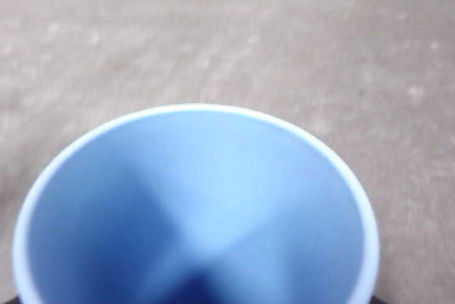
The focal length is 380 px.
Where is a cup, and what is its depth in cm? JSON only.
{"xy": [195, 245], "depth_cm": 13.8}
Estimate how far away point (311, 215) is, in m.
0.101
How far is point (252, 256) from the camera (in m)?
0.131
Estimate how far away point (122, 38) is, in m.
0.427
